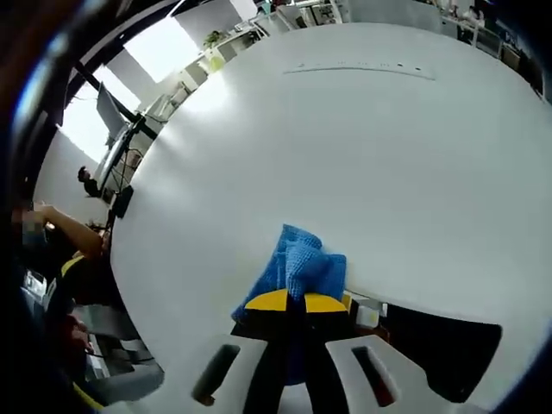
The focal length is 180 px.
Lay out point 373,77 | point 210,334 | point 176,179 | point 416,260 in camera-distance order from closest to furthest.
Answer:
point 416,260 → point 210,334 → point 373,77 → point 176,179

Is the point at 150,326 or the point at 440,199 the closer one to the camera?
the point at 440,199

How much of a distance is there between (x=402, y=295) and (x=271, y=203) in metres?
0.142

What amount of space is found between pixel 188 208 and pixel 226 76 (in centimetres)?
48.5

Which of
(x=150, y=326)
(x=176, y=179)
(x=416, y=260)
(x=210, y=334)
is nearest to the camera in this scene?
(x=416, y=260)

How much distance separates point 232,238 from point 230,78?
0.478 metres

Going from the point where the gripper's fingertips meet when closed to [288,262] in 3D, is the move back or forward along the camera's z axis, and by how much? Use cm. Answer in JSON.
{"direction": "back", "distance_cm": 1.9}

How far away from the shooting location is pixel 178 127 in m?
0.401

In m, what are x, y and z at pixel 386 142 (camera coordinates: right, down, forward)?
(0.104, -0.069, 0.156)

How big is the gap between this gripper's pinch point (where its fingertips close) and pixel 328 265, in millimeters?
32

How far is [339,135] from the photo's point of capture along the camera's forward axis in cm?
18.0

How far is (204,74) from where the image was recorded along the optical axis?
306.7 centimetres

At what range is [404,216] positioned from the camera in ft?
0.411

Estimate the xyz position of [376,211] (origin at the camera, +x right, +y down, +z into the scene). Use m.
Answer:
(0.075, 0.001, 0.136)

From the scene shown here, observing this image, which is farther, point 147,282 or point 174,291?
point 147,282

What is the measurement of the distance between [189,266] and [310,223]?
0.490ft

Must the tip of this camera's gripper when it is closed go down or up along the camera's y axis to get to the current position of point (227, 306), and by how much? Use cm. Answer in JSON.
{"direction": "down", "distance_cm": 3.7}

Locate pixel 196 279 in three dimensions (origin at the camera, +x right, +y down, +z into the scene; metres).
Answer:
(-0.099, 0.078, 0.176)

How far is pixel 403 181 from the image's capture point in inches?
5.36

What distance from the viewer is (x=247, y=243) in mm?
169

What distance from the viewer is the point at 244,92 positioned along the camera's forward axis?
31.3 centimetres

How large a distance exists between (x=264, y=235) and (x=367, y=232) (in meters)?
0.091

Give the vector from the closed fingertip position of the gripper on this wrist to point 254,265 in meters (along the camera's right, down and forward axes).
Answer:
(-0.039, -0.005, 0.030)

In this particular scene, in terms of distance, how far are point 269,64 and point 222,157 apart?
325 millimetres

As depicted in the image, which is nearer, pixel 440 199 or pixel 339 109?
pixel 440 199

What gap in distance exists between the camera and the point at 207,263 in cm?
17.8

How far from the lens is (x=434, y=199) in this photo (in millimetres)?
118
